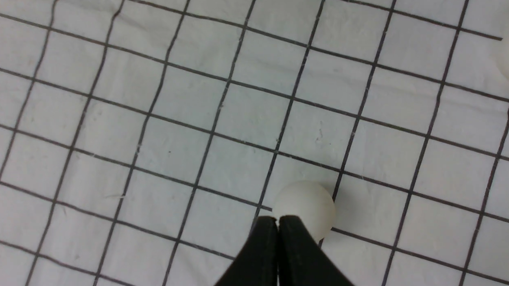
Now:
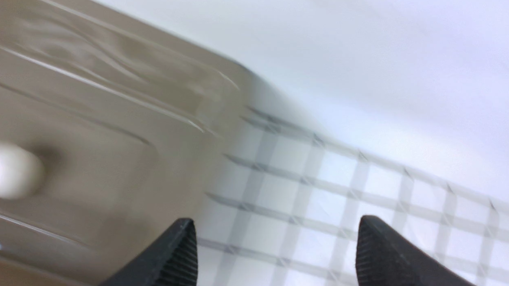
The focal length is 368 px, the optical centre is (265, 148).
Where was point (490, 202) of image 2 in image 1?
out of view
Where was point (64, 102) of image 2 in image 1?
out of view
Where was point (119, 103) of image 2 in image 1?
out of view
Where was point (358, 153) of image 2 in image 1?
out of view
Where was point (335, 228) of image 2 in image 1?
out of view
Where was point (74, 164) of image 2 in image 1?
out of view
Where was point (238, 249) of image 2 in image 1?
out of view
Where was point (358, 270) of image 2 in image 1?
on the gripper
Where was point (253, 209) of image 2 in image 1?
out of view
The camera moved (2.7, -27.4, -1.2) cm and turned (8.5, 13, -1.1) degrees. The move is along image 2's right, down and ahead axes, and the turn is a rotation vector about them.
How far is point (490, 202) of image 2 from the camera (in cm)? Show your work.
Match in image 1: out of view, so can't triangulate
Depth ≈ 36.9 cm
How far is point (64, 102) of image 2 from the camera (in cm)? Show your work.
Match in image 1: out of view, so can't triangulate
Depth ≈ 32.9 cm
